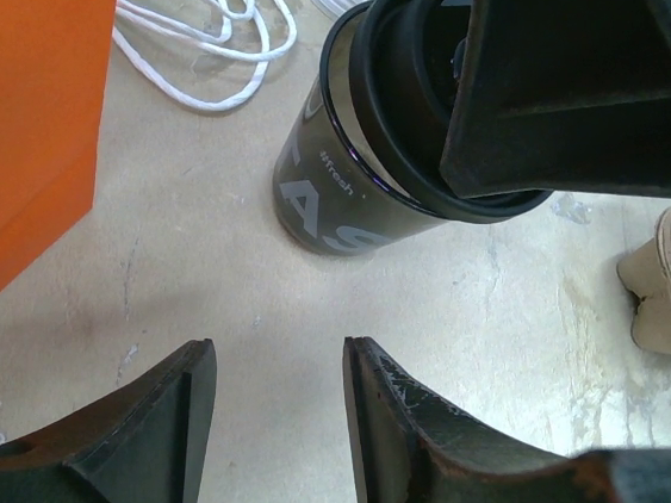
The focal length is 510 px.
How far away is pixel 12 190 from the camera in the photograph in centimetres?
13.0

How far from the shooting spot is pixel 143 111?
0.775 ft

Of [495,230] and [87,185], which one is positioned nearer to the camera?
[87,185]

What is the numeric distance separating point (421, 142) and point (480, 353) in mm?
160

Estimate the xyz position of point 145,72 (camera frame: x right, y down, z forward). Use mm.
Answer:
(-89, -84, 237)

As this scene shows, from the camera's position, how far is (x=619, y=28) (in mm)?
99

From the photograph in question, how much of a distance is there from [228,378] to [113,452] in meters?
0.149

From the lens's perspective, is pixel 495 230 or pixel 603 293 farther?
pixel 603 293

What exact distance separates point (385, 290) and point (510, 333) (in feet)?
0.271

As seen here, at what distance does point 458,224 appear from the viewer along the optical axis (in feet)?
0.987

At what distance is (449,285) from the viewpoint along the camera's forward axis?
284 mm

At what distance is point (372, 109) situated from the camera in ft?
0.514

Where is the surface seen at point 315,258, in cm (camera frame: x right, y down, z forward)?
(-1.0, 0.3, 25.3)

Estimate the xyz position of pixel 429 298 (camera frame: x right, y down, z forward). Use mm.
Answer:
(50, 25, 275)

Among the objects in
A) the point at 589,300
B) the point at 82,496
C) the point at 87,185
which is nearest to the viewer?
the point at 82,496

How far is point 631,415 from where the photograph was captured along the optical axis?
0.314 metres

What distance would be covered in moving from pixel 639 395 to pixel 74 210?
334 mm

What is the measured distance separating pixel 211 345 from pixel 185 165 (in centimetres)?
12.3

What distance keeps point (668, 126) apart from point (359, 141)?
0.273 feet

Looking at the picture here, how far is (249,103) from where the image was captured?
26.4 cm

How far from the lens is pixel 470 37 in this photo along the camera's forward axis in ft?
0.374

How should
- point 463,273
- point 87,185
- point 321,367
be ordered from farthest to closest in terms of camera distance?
point 463,273, point 321,367, point 87,185

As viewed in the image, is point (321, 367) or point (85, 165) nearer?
point (85, 165)
